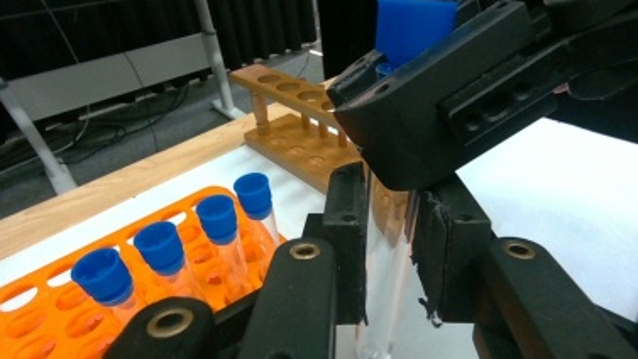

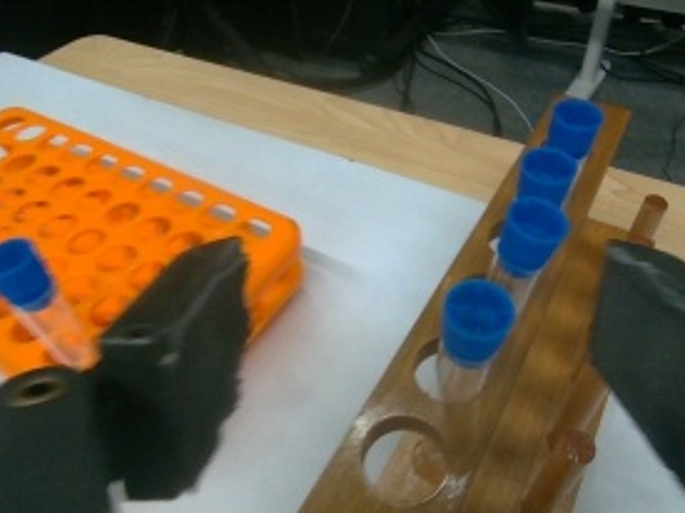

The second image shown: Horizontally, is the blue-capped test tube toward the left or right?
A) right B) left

B

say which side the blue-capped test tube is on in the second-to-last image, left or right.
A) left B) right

A

